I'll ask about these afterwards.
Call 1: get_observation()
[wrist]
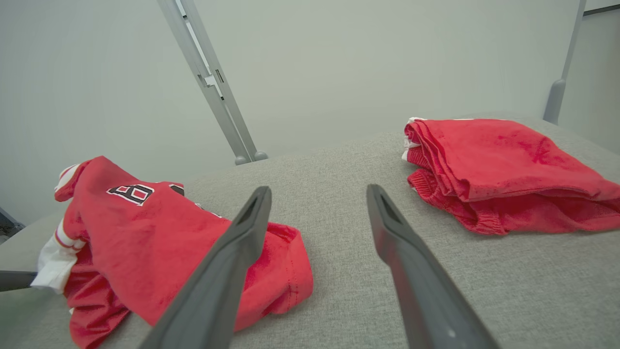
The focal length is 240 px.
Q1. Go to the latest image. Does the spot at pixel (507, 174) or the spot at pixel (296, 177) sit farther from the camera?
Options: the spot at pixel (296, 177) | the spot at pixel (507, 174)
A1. the spot at pixel (296, 177)

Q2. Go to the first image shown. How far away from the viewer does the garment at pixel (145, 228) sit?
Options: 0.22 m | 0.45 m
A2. 0.22 m

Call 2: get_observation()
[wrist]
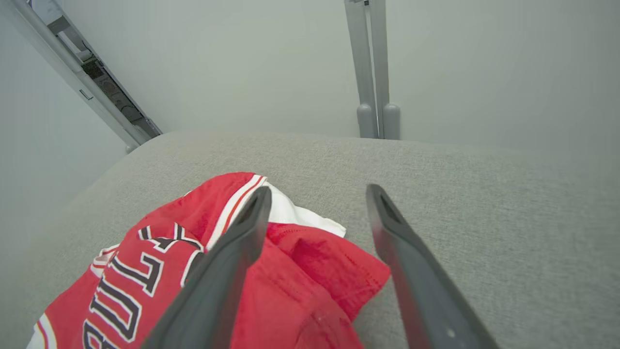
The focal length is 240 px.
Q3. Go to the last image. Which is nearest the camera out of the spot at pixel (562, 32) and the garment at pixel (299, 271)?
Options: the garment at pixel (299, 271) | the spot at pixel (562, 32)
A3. the garment at pixel (299, 271)

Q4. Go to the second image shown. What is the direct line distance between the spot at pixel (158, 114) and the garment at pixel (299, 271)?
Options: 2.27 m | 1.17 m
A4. 1.17 m

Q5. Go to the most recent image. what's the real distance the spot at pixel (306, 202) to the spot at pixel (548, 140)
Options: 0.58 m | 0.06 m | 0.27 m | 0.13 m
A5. 0.58 m

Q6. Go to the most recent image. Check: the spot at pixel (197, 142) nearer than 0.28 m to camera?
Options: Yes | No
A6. No

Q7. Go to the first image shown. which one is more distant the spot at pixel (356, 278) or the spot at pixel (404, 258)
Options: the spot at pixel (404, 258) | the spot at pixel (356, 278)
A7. the spot at pixel (356, 278)

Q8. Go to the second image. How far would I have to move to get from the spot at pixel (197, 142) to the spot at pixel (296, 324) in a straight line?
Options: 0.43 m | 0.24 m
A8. 0.43 m

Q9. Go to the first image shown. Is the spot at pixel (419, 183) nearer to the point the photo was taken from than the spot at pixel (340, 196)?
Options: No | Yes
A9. Yes

